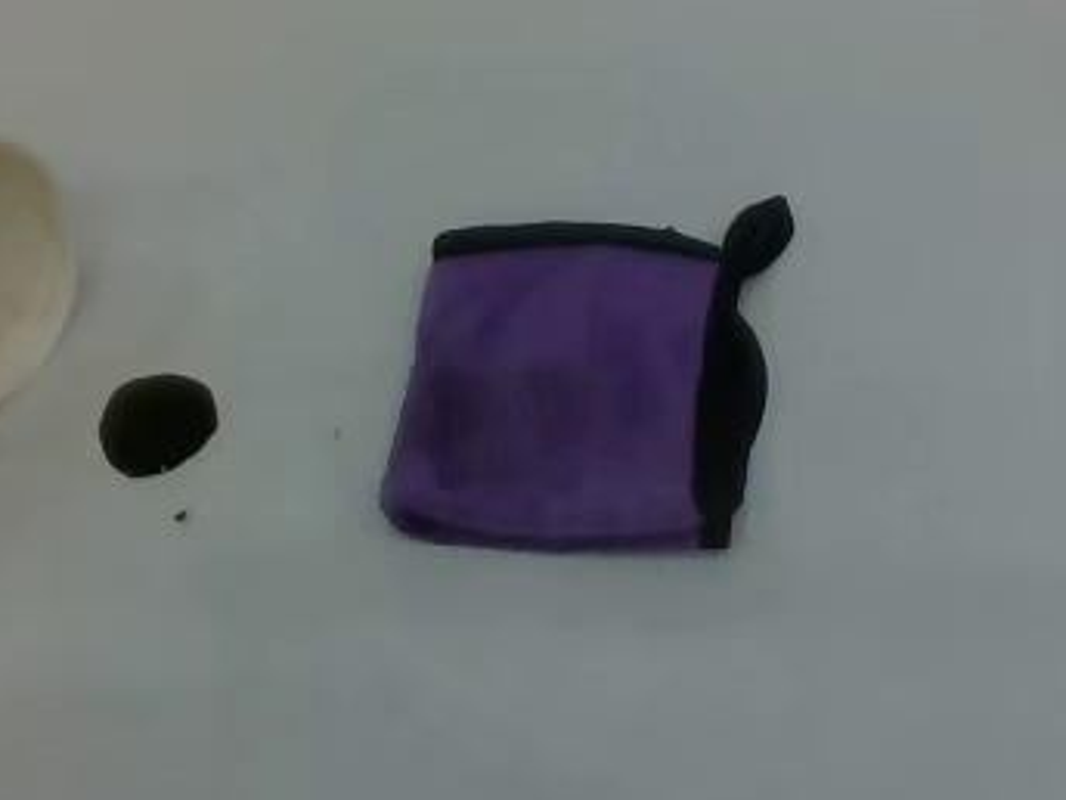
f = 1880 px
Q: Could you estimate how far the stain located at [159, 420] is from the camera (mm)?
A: 612 mm
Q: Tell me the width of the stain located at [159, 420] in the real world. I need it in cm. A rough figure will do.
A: 4 cm
